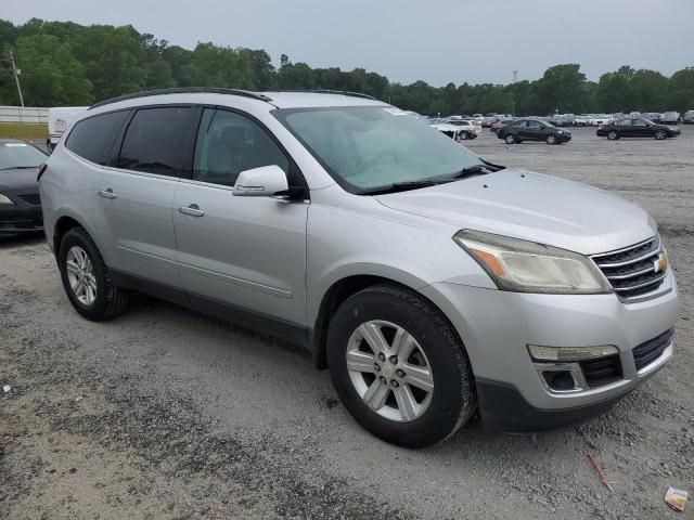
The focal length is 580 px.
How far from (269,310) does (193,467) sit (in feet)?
3.21

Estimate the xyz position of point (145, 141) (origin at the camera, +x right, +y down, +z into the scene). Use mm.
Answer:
(-1483, -876, 4277)

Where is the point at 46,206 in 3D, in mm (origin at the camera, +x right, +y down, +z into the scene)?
(-2703, -482, 5211)

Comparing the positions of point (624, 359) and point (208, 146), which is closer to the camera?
point (624, 359)

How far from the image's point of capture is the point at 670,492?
2578 millimetres

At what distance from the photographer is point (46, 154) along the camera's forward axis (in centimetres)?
966

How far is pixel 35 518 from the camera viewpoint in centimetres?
256

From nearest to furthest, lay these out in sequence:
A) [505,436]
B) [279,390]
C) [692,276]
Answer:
1. [505,436]
2. [279,390]
3. [692,276]

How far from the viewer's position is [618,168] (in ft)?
55.3

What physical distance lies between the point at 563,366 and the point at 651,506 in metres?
0.72

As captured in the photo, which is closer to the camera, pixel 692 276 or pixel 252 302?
pixel 252 302

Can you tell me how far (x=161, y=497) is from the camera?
2.66m

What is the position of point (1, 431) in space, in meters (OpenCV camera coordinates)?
(-1.94, 0.96, 3.25)

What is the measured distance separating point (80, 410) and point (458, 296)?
2382 millimetres

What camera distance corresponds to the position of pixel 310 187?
3189 mm

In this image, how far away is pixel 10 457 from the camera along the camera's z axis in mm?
3008

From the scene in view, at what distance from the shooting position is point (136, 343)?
4461 mm

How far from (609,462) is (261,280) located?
2069 millimetres

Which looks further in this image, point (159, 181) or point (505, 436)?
point (159, 181)

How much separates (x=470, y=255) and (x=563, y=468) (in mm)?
1163

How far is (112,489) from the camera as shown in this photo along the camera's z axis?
8.96 feet

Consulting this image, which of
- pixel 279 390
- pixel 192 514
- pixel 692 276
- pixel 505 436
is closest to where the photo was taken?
pixel 192 514

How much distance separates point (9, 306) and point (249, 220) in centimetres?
337
